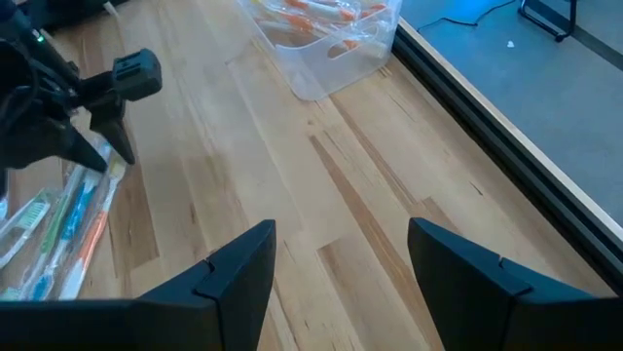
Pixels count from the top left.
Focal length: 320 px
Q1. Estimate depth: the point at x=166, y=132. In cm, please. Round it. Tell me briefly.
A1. Looking through the camera, the point at x=166, y=132 is about 36 centimetres away.

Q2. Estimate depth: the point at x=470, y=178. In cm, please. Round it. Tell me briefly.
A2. Looking through the camera, the point at x=470, y=178 is about 29 centimetres away.

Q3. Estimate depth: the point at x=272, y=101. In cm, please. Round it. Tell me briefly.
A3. Looking through the camera, the point at x=272, y=101 is about 37 centimetres away.

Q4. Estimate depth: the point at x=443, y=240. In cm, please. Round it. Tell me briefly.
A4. Looking through the camera, the point at x=443, y=240 is about 8 centimetres away.

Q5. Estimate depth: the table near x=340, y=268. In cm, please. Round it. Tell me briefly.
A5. Looking through the camera, the table near x=340, y=268 is about 27 centimetres away.

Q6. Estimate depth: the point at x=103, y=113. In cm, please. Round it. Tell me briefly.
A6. Looking through the camera, the point at x=103, y=113 is about 28 centimetres away.

